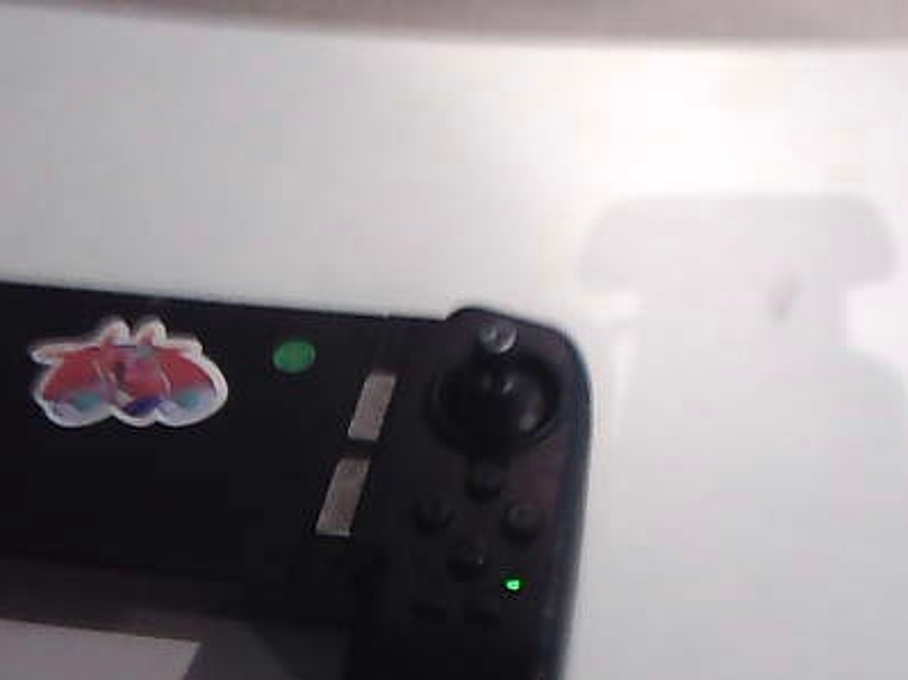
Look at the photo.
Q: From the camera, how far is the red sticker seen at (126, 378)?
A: It's about 24.7 centimeters away.
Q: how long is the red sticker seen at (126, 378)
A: Approximately 4.3 centimeters.
